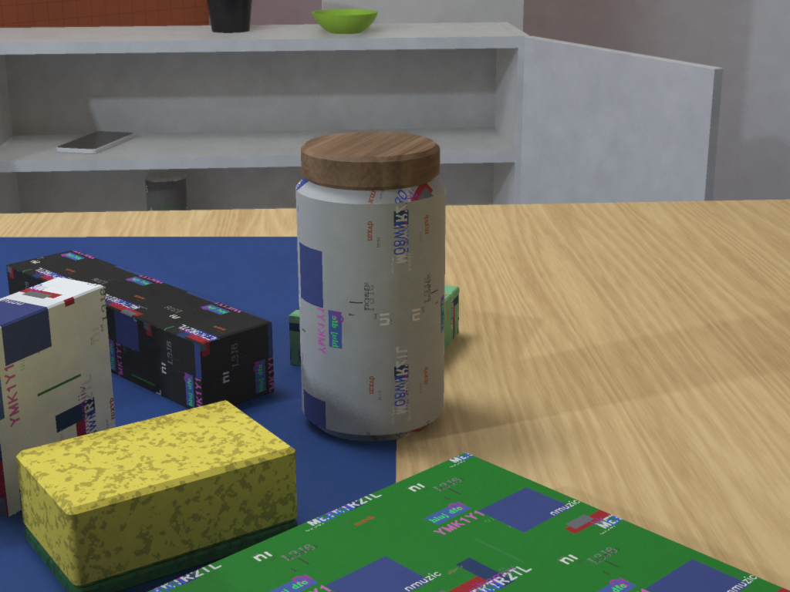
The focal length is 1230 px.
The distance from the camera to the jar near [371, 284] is 0.547 metres.
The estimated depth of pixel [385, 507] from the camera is 0.463 metres.
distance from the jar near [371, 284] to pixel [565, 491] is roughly 0.124 metres
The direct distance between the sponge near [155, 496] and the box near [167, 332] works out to 0.171 metres.
